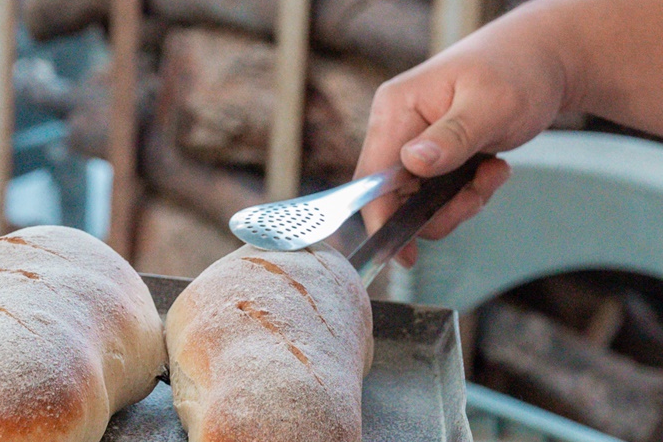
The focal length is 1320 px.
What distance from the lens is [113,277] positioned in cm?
131

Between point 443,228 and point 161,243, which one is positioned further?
point 161,243

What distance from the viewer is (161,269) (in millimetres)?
4046

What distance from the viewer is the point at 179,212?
4039 millimetres

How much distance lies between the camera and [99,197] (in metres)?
5.19

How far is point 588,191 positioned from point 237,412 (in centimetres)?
198

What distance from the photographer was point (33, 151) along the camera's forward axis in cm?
505

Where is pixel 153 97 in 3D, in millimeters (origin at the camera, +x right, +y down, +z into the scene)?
(-564, -391, 4161)

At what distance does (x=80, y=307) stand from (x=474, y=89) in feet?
1.85

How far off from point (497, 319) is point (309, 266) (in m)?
2.23

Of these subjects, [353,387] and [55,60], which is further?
[55,60]

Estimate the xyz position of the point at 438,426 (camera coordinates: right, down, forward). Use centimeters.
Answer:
(10, 20, 127)

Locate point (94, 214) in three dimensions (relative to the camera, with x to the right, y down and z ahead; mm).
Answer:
(-939, -26, 5193)

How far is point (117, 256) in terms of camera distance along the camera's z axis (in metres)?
1.38

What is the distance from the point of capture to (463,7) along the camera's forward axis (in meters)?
3.25

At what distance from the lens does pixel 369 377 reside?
4.48 ft

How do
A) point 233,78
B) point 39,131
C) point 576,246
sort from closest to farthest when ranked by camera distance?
point 576,246
point 233,78
point 39,131

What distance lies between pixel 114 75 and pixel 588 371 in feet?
5.37

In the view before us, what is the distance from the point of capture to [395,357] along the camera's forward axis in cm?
143

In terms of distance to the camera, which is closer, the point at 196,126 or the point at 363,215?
the point at 363,215

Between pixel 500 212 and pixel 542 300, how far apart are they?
554mm

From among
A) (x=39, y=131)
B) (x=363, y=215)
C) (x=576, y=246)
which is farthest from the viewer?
(x=39, y=131)

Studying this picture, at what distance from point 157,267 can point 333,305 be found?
9.21 feet
